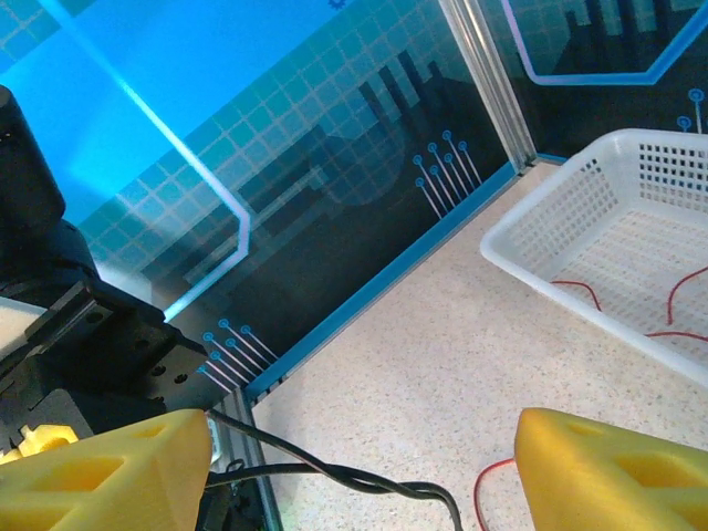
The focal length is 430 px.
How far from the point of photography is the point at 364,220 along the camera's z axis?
0.81m

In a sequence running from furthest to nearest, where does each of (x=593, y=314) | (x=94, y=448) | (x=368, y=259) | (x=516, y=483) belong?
(x=368, y=259), (x=516, y=483), (x=593, y=314), (x=94, y=448)

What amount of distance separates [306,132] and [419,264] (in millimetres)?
306

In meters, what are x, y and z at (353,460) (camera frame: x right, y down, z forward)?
(-0.003, 0.255, 0.577)

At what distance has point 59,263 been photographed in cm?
21.9

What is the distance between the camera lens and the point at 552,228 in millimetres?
597

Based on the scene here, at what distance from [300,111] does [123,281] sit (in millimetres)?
394

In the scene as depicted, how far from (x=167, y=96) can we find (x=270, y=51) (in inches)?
6.51

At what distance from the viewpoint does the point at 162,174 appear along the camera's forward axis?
25.71 inches

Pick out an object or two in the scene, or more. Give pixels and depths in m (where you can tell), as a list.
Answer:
- twisted black cable (365, 483)
- white basket (553, 254): 0.604 m

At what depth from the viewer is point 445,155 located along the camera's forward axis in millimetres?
819

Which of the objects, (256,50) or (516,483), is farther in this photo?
(256,50)

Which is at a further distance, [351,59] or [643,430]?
[351,59]

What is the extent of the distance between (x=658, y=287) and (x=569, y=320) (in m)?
0.10

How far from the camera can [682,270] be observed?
49.8cm

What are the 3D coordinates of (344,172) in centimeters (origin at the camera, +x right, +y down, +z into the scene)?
(-1.9, -17.1, 75.9)

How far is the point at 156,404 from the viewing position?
7.78 inches

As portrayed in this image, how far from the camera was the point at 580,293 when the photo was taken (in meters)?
0.55
